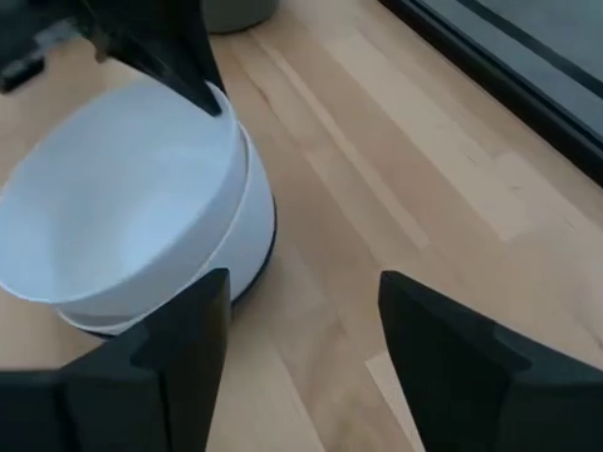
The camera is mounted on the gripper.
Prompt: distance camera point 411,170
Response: I'd estimate 35.4 cm.

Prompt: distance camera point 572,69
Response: I'd estimate 160.8 cm.

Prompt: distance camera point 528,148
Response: I'd estimate 36.3 cm.

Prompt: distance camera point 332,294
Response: I'd estimate 29.3 cm.

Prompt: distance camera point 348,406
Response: I'd estimate 25.2 cm.

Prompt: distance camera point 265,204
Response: I'd estimate 23.7 cm.

